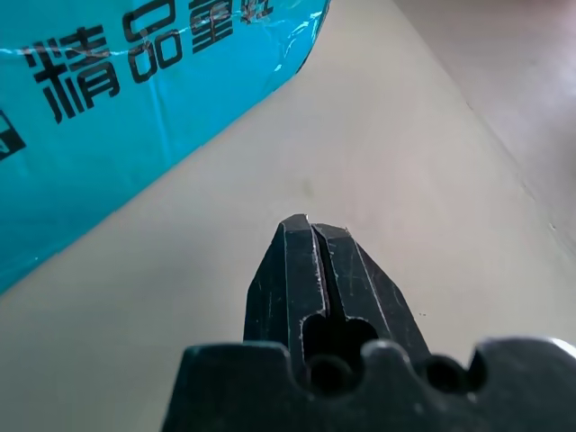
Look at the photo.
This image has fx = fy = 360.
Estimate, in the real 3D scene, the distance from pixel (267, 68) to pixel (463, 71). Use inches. 6.0 in.
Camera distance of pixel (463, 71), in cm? 24.6 cm.
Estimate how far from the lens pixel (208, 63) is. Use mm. 138 mm.
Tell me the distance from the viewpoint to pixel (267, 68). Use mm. 180 mm.
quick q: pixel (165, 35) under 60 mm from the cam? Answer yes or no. No.
